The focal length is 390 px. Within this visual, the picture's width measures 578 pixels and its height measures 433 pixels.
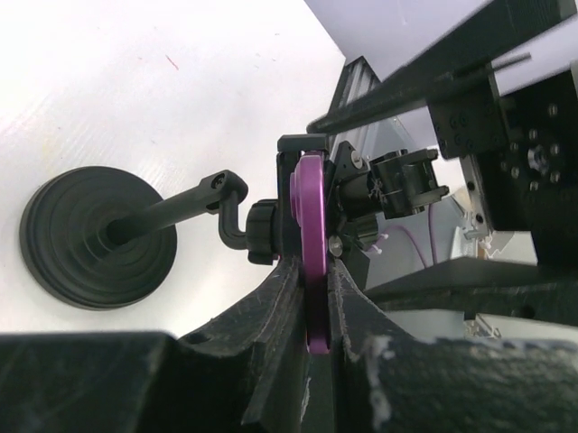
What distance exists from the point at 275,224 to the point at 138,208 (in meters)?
0.178

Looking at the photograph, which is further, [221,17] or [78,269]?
[221,17]

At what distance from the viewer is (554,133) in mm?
165

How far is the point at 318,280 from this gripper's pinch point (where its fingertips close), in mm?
24

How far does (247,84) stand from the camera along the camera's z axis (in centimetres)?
48.8

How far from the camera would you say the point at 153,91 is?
1.286 ft

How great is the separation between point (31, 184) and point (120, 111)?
0.329ft

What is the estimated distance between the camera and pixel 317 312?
123 mm

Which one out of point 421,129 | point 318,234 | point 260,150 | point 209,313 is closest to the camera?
point 318,234

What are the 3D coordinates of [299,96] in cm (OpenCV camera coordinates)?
(1.6, -17.2, 56.3)

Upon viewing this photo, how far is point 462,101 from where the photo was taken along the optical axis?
0.194m

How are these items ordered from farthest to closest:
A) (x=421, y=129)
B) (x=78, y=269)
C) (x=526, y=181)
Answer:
(x=421, y=129), (x=78, y=269), (x=526, y=181)

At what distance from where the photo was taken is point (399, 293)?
0.191 metres

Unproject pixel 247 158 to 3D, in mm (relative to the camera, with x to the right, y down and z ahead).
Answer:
(-46, -68, 463)

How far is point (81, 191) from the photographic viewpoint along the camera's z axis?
0.318 meters

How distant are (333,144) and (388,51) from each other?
0.240 m

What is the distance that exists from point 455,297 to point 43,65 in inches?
13.60

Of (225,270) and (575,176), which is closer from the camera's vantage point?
(575,176)

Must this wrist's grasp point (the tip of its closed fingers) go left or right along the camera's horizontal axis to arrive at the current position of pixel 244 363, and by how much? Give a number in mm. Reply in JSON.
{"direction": "left", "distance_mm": 17}

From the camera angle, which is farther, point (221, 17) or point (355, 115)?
point (221, 17)

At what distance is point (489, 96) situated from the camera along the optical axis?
178 mm

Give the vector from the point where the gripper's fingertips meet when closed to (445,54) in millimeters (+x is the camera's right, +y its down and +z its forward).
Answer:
(56, -87, 12)

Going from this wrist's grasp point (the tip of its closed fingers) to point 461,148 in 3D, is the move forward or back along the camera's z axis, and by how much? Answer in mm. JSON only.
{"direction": "forward", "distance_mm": 57}

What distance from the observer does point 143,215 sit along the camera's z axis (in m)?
0.301

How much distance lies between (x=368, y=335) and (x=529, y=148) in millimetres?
153

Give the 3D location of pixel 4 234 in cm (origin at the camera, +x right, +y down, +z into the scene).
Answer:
(-19.1, 1.3, 28.3)

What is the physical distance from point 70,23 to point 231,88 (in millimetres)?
167
